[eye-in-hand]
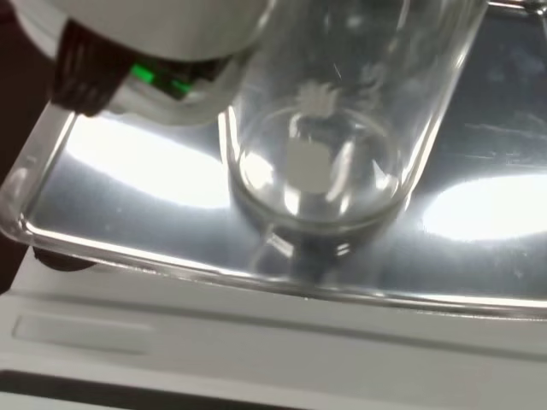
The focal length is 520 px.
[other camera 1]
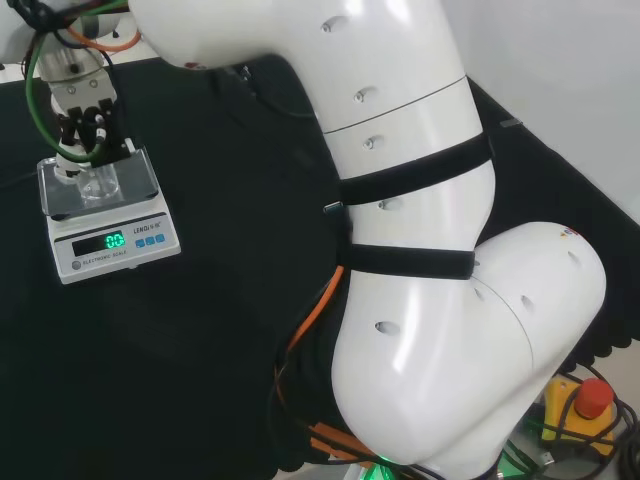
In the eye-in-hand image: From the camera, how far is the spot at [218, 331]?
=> 6.0 inches
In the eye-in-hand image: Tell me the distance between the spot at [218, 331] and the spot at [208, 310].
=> 0.3 inches
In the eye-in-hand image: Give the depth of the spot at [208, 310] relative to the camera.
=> 6.2 inches
